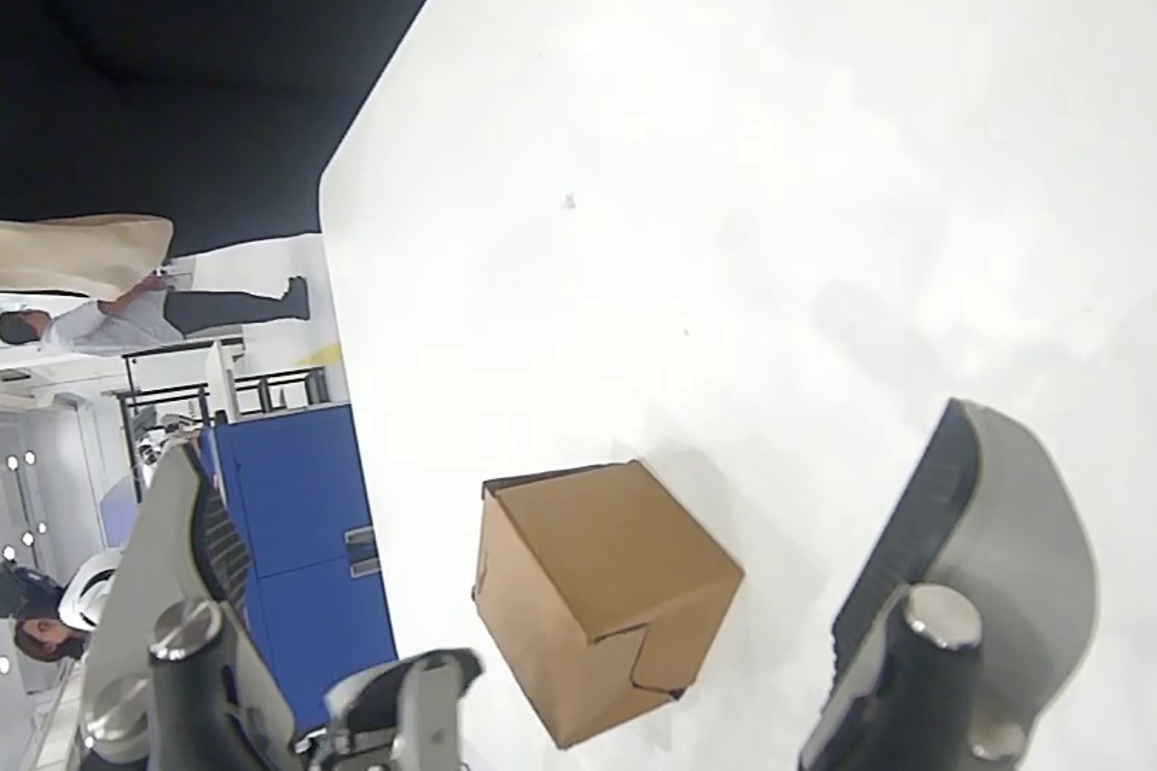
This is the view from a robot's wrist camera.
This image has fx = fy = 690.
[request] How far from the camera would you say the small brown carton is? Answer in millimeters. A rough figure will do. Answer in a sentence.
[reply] I'd estimate 262 millimetres.
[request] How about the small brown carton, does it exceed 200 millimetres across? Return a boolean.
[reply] false
